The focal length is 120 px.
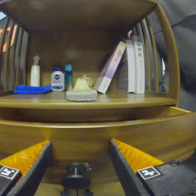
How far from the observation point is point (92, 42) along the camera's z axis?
563mm

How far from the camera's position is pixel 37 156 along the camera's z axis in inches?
3.81

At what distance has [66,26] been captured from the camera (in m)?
0.48

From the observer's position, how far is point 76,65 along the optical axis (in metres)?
0.57

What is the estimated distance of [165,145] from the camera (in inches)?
6.72

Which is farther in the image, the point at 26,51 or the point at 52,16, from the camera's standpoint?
the point at 26,51

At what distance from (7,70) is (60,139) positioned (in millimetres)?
391

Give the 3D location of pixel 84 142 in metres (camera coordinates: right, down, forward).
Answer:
(-0.016, 0.065, 0.144)

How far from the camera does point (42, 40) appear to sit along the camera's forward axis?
1.683ft

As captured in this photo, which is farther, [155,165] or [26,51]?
[26,51]

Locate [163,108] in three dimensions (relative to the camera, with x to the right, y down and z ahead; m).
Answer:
(0.185, 0.033, 0.303)

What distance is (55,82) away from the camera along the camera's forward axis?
0.52m

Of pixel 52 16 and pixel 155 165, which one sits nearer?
pixel 155 165

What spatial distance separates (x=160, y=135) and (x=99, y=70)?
19.31 inches

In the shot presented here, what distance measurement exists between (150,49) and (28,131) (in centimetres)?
48.9

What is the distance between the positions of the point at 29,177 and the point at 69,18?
581mm

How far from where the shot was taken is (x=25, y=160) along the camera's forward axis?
0.08 meters
